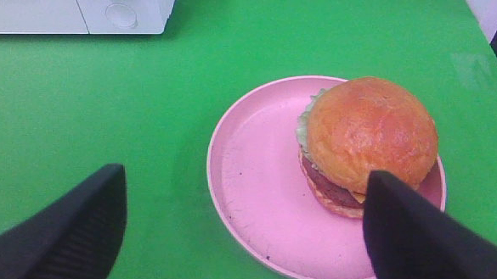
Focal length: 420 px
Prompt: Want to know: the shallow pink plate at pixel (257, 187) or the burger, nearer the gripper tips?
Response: the burger

